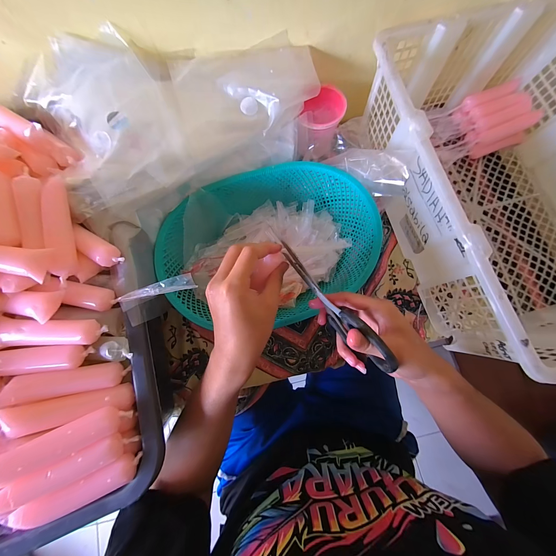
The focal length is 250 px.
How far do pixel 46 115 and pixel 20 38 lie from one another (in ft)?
0.244

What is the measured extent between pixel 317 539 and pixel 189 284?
0.268 meters

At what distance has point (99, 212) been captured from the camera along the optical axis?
11.39 inches

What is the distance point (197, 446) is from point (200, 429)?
0.085 ft

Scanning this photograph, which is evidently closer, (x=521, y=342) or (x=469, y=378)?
(x=521, y=342)

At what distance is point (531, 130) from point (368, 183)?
0.408 meters

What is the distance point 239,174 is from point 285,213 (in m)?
0.093

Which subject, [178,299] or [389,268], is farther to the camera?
[389,268]

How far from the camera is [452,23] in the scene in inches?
13.79

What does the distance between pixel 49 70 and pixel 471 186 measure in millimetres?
685

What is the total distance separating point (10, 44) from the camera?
288 mm

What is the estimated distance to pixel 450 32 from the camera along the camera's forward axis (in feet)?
1.183

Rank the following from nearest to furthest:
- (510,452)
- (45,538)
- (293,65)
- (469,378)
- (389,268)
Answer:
(45,538), (510,452), (293,65), (389,268), (469,378)

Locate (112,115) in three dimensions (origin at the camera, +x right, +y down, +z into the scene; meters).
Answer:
(-0.206, -0.202, 0.309)

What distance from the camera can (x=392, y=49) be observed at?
361 millimetres

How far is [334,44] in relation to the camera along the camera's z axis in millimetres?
374

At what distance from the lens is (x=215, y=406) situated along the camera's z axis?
0.270 meters

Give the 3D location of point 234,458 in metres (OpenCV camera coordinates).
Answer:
(-0.078, 0.321, 0.442)

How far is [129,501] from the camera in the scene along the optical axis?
23.8 cm

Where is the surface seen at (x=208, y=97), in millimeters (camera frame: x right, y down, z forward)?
(-95, -247, 340)

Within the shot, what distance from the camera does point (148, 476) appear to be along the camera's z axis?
0.244 meters

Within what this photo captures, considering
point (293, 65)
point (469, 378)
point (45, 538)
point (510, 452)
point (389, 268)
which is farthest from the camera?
point (469, 378)

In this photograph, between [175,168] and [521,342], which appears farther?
[175,168]
